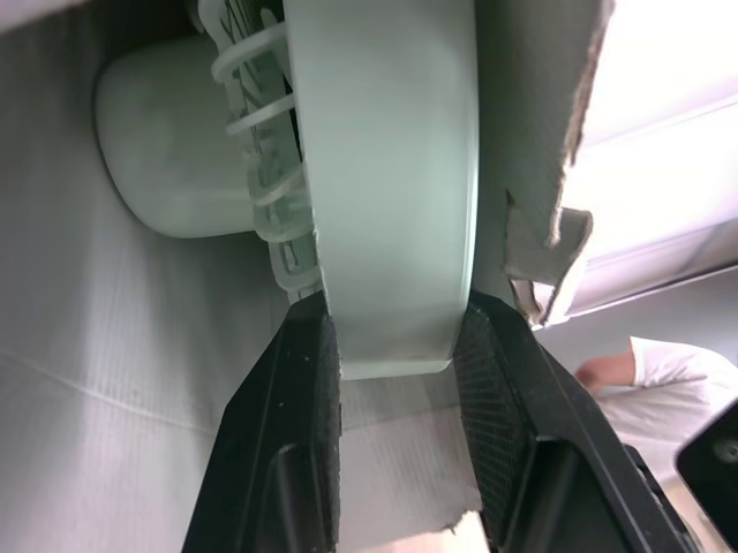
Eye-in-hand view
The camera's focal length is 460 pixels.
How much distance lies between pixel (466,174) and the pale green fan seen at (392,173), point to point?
0.011 metres
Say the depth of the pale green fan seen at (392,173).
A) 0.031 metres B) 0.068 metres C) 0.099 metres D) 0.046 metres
B
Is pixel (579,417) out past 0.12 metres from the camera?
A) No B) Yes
A
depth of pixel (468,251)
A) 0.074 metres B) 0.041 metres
A
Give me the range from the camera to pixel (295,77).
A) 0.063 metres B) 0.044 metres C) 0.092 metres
A
